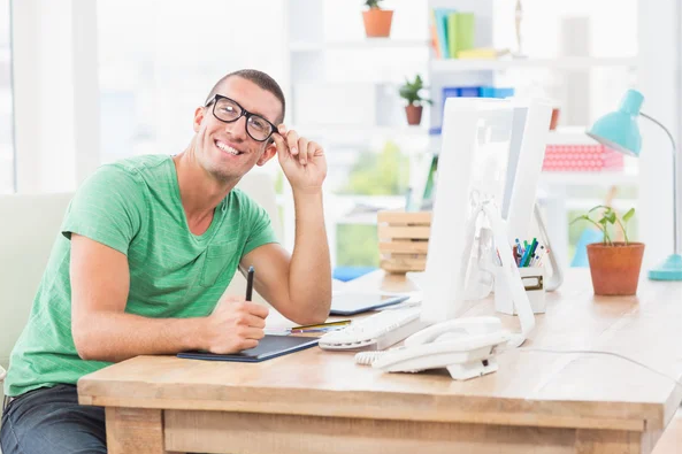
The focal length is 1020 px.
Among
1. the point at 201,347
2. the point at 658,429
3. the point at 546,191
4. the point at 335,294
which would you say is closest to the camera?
the point at 658,429

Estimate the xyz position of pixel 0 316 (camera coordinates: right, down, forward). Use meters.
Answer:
(-0.73, 0.19, 2.20)

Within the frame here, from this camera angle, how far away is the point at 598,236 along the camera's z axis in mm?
4145

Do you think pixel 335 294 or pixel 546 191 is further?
pixel 546 191

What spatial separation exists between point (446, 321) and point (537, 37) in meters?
3.12

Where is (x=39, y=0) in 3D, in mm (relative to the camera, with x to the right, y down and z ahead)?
(-978, -736, 3308)

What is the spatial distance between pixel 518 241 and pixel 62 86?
1824 millimetres

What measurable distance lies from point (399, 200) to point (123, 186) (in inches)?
113

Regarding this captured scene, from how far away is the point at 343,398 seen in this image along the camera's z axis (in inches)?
54.7

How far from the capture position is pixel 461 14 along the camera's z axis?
4.34m

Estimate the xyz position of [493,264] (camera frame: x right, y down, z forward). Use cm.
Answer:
(28, 7, 188)

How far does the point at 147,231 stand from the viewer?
6.28 feet

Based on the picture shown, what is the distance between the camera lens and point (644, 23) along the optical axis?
4.18 m

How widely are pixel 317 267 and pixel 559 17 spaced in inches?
106

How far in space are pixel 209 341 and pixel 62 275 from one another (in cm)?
45

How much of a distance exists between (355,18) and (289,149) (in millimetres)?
3206

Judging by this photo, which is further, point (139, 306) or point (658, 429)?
point (139, 306)

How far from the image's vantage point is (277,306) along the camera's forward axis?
7.02 feet

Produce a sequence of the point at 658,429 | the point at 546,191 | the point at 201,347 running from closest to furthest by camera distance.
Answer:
the point at 658,429 → the point at 201,347 → the point at 546,191

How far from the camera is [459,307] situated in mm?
1737

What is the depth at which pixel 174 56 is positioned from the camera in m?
4.54

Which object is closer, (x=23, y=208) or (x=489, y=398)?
(x=489, y=398)

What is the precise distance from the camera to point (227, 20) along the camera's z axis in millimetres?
4687
